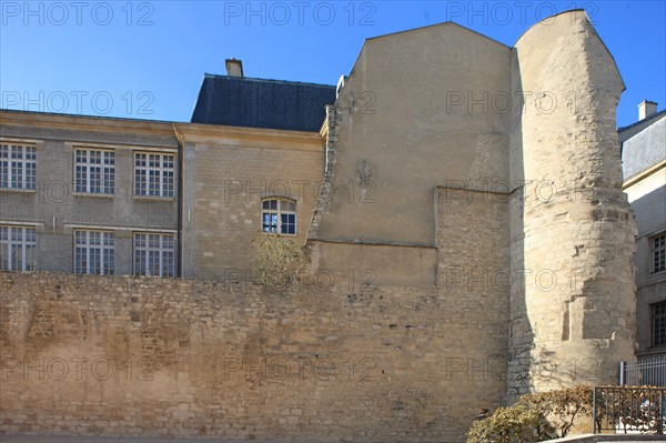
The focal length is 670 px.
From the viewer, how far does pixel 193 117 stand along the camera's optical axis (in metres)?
20.8

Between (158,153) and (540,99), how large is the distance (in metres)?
10.9

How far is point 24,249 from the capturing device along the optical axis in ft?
62.0

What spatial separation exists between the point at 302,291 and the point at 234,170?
496 cm

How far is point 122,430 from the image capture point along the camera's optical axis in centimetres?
1517

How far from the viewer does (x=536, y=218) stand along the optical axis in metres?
16.6

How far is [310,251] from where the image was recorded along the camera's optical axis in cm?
1688

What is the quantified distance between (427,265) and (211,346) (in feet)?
19.3

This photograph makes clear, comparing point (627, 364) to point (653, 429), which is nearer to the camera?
point (653, 429)

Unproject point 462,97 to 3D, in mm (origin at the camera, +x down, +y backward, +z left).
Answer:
(-3493, -18703, -3634)

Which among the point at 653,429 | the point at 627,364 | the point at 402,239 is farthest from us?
the point at 402,239

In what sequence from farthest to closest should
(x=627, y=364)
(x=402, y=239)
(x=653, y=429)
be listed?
(x=402, y=239) > (x=627, y=364) > (x=653, y=429)

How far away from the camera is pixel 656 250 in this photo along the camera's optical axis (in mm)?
20547

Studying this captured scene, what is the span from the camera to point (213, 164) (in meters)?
19.5

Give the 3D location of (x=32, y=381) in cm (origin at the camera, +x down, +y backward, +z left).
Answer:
(362, -1509, 681)

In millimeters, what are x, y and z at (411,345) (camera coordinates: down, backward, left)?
(3134, -16781, -1973)

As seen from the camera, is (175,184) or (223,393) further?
(175,184)

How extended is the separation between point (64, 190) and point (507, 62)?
43.5ft

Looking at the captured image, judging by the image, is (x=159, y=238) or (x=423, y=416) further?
(x=159, y=238)

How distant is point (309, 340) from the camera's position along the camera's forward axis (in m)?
16.3

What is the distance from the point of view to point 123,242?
19.4 m

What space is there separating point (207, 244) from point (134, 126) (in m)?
4.13

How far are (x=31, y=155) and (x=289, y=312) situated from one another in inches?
361
